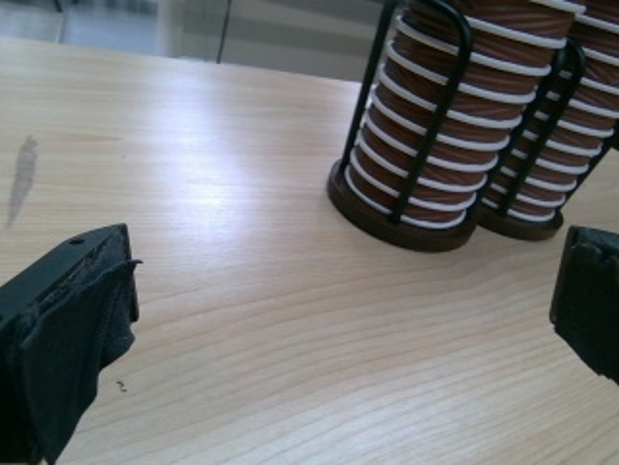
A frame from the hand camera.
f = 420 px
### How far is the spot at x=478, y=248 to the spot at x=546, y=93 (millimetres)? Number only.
103

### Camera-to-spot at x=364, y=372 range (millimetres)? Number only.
179

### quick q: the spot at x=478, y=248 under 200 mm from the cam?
no

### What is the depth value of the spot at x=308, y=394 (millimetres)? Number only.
164

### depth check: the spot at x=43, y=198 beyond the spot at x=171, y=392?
yes

